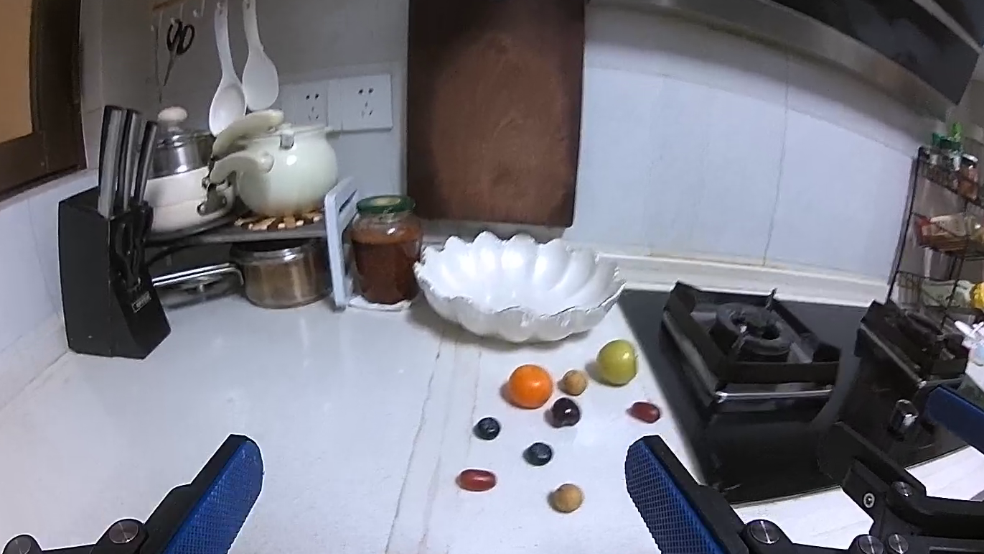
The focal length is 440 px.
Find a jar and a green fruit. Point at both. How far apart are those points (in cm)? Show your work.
Jar: pixel (386, 250), depth ~ 59.7 cm
Green fruit: pixel (616, 361), depth ~ 44.3 cm
Difference across the image ~ 29.5 cm
Depth difference = 59.7 - 44.3 = 15.4 cm
Total distance = sqrt(difference across the image**2 + depth difference**2) = sqrt(29.5**2 + 15.4**2) = 33.3 cm
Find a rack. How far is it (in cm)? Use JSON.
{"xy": [339, 233], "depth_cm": 56.9}
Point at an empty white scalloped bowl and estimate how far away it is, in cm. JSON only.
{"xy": [519, 292], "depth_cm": 66.9}
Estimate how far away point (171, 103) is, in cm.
59.9
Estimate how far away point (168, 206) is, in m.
0.549
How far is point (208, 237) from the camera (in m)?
0.563
